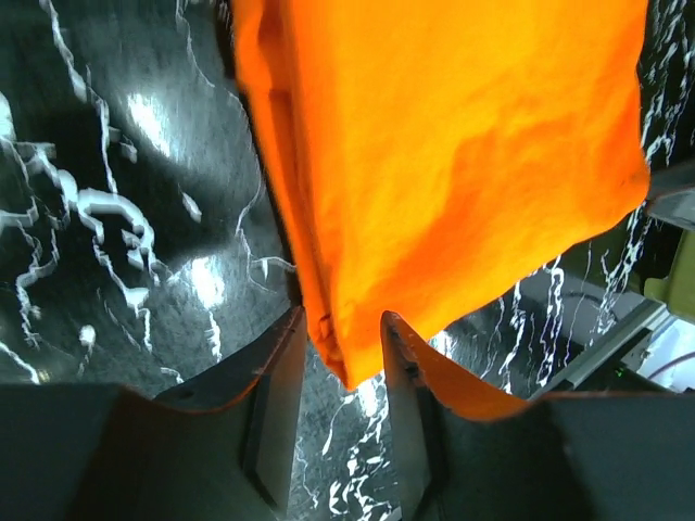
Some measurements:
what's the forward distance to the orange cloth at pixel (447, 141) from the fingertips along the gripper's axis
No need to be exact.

roughly 8 centimeters

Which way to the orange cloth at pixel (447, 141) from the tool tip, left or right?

right

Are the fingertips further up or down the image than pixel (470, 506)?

up

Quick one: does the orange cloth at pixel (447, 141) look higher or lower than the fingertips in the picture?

higher

